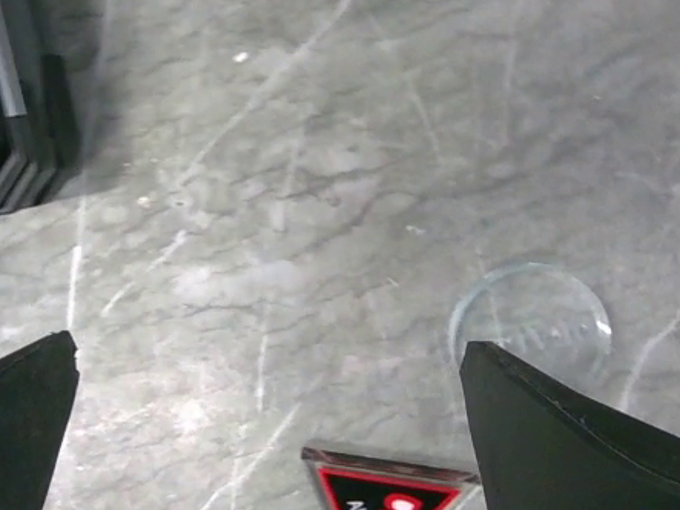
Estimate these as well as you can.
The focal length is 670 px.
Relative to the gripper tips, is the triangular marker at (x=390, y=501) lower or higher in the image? In the image, the triangular marker at (x=390, y=501) appears lower than the gripper tips.
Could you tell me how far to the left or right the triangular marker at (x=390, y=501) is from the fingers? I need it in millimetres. I'd say 45 millimetres right.
